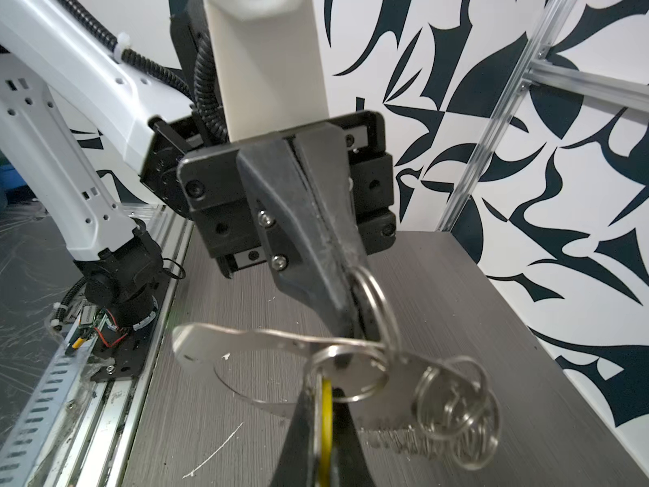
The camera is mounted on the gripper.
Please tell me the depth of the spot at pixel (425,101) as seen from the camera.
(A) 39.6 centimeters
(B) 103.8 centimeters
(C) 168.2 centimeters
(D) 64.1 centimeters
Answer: D
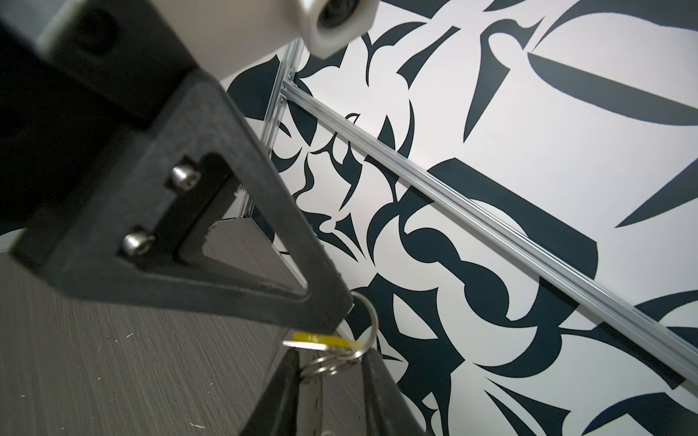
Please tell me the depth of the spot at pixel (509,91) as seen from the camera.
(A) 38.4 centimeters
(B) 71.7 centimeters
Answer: A
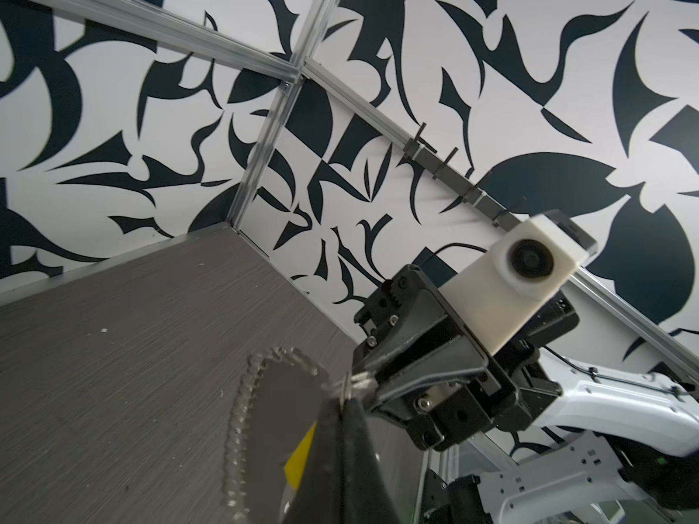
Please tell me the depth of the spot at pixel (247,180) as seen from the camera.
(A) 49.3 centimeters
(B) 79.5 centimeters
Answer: B
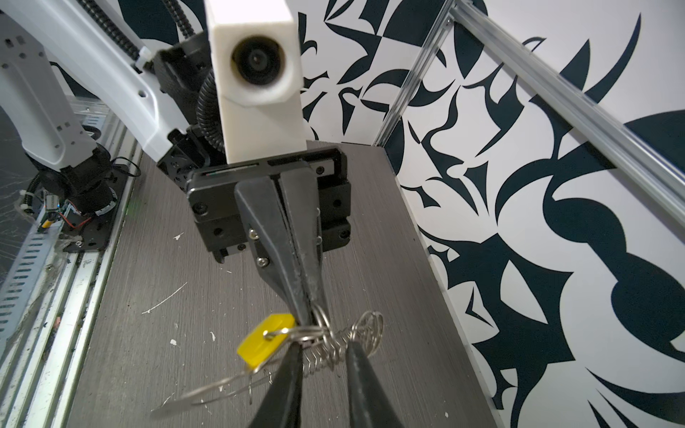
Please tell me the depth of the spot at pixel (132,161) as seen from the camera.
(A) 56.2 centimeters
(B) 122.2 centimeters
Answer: A
